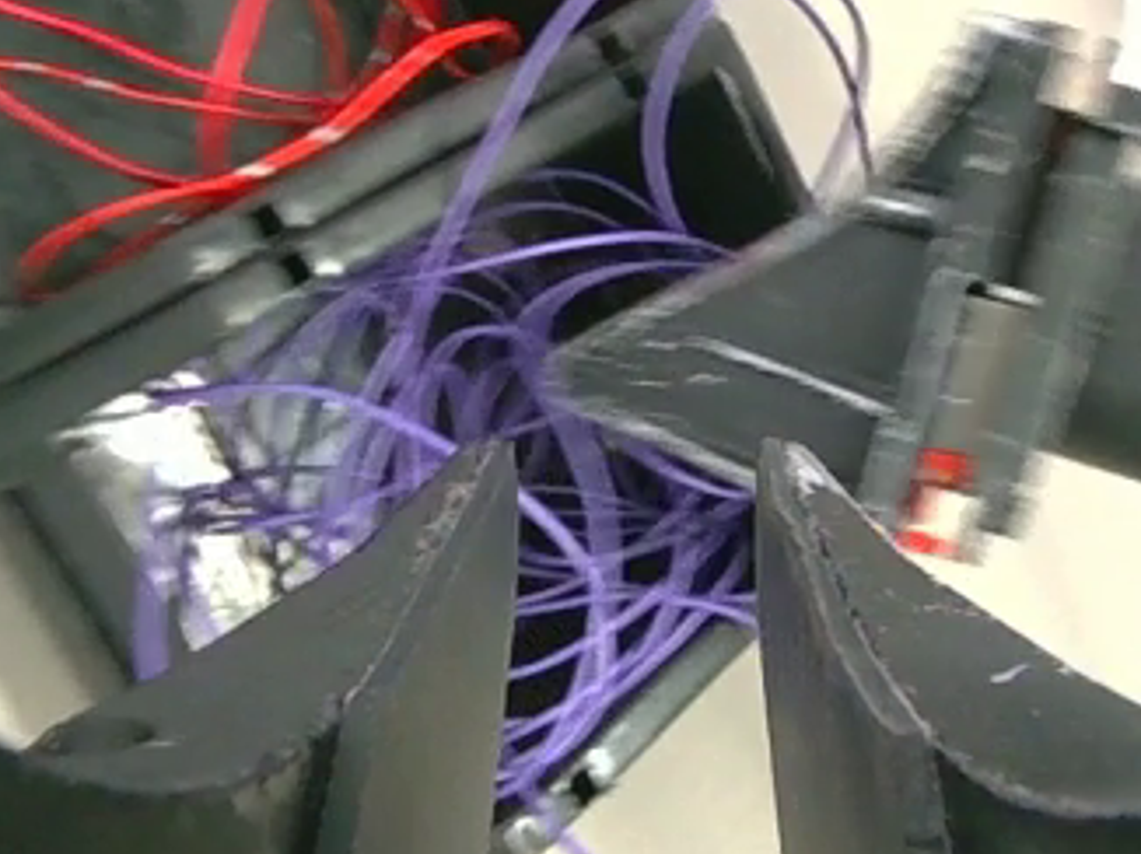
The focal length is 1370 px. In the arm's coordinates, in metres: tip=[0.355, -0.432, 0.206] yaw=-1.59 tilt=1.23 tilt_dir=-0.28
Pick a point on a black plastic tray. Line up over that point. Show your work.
Black plastic tray: at (736, 180)
Spot straight below the gripper: (192, 569)
Offset right in the image ≈ 0.107 m
Offset up in the image ≈ 0.092 m
Image right, in the arm's axes = (cos(yaw), sin(yaw)) = (cos(-1.59), sin(-1.59)) = (-0.019, -1.000)
Image up, in the arm's axes = (-sin(yaw), cos(yaw)) = (1.000, -0.019)
Move = offset right × image right + offset up × image up = 0.107 × (-0.019, -1.000) + 0.092 × (1.000, -0.019) = (0.090, -0.109) m
Target = tip + move = (0.355, -0.432) + (0.090, -0.109) = (0.445, -0.541) m
Distance to move = √(0.090² + (-0.109)²) = 0.141 m
Already lined up (within 0.02 m)? 0.141 ≥ 0.02, so no
